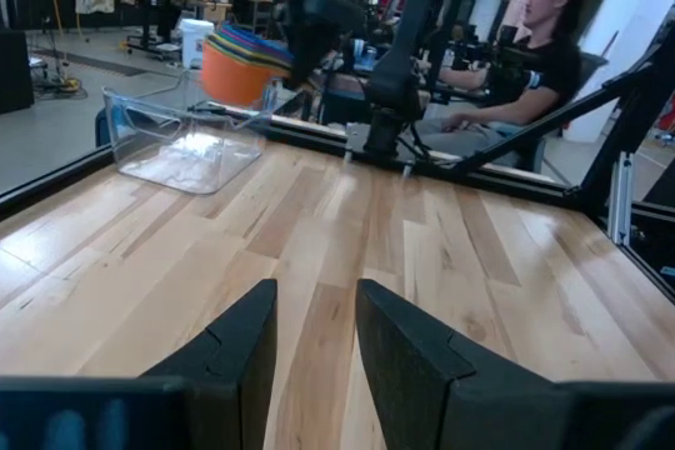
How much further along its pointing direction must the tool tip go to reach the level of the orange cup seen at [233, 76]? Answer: 35.6 cm
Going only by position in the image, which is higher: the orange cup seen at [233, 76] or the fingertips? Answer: the orange cup seen at [233, 76]
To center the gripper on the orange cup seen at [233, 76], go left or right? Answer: left
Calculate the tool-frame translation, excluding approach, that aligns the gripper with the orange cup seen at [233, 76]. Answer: left 6.6 cm, up 6.0 cm
